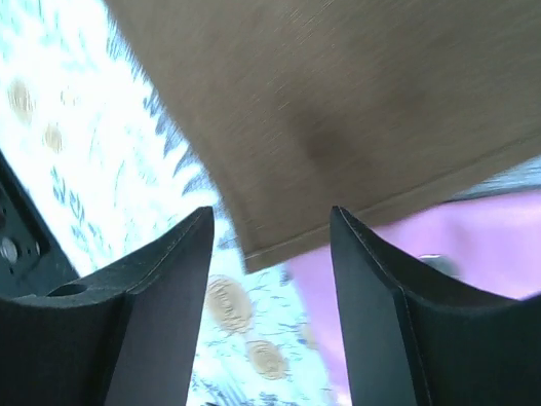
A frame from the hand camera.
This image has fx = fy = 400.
lateral gap from the fingertips to the cloth at <366, 62> = 1.7 in to the right
forward distance from the gripper tips along the approach axis to the cloth at <366, 62> = 2.7 in
